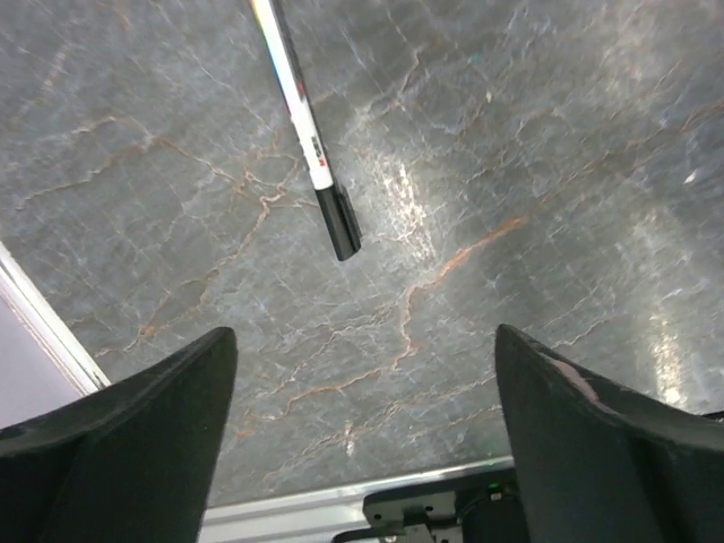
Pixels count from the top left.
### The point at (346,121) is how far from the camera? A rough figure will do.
around 24 cm

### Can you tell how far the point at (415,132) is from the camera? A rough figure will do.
around 24 cm

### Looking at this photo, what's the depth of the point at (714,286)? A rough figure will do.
around 26 cm

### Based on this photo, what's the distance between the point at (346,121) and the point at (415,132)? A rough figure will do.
around 3 cm

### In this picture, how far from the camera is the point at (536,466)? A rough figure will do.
around 11 cm

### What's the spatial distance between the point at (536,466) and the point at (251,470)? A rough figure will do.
around 30 cm

